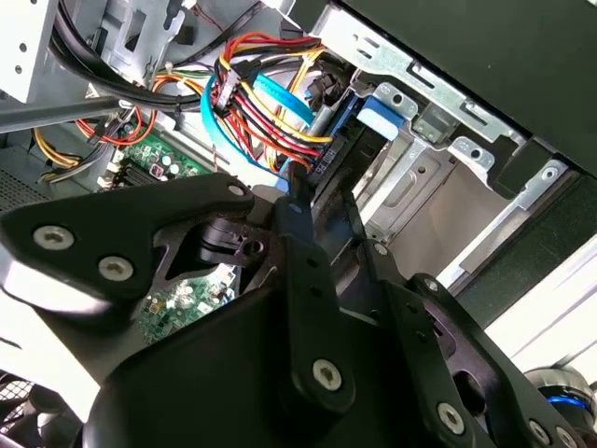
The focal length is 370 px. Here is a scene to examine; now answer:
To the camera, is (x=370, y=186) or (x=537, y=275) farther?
(x=370, y=186)

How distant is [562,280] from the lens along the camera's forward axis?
1.063ft

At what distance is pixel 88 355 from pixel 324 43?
118 millimetres

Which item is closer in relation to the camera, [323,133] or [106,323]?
[106,323]

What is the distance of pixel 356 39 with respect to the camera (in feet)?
0.416

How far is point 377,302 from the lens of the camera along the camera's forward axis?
0.100m

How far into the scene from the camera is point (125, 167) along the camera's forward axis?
0.334m

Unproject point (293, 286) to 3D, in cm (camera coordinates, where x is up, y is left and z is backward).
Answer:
(-1.4, 0.1, -8.3)

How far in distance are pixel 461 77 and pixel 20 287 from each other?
0.131 meters

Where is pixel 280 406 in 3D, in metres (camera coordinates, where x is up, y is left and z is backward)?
(-0.032, 0.003, -0.064)

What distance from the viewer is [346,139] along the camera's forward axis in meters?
0.153

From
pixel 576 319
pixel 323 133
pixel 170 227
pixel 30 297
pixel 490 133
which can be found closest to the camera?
pixel 30 297

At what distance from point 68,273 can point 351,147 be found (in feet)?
0.394

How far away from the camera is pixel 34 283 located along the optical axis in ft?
0.201

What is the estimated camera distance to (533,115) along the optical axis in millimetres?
121

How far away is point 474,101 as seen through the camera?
0.416ft

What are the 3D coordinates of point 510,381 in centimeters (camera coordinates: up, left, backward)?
(-3.9, -5.2, -8.9)

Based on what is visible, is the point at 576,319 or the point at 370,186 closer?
the point at 370,186

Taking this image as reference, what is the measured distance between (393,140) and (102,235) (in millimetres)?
115

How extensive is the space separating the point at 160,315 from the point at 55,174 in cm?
17.7

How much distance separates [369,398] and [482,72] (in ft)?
0.348

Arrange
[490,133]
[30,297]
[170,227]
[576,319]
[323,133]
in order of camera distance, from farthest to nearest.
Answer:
[576,319], [323,133], [490,133], [170,227], [30,297]

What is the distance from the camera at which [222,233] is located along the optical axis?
108mm
